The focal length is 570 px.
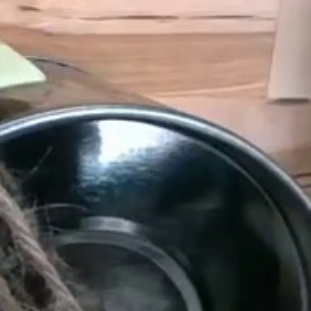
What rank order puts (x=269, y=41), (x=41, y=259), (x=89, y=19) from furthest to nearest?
(x=269, y=41)
(x=89, y=19)
(x=41, y=259)

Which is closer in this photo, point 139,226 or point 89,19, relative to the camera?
point 139,226

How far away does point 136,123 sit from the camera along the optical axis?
7.8cm

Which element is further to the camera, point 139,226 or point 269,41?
point 269,41

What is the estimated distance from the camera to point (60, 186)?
79mm

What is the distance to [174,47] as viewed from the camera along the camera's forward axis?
6.93 inches

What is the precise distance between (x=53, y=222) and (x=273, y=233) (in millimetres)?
31

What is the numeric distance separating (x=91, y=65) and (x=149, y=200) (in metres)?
0.092

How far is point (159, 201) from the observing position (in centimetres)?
8.4

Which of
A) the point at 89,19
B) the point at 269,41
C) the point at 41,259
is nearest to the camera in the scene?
the point at 41,259

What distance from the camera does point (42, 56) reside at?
6.34 inches

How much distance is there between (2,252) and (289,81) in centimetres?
13.5

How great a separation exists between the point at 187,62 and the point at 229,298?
0.101 meters

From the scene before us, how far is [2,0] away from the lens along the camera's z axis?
15.5 cm

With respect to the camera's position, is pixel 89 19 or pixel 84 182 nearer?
pixel 84 182

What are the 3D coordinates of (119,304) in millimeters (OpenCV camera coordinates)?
(-5, 22, 85)

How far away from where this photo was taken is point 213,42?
180 mm

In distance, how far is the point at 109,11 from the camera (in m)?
0.166

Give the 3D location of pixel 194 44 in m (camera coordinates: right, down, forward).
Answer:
(0.010, -0.032, 0.178)

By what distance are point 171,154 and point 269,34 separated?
0.114m

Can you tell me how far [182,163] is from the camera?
83 mm

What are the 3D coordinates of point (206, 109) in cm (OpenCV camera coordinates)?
(1.4, -1.4, 18.4)
